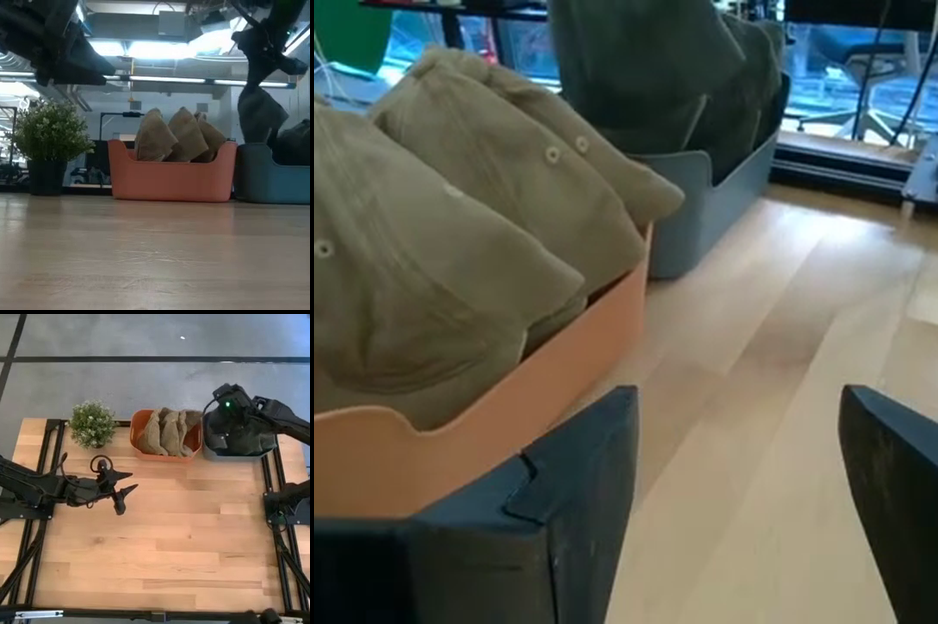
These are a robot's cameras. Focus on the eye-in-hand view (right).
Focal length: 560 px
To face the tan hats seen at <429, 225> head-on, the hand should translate 11 cm left and 1 cm up.
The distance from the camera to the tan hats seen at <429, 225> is 23 cm.
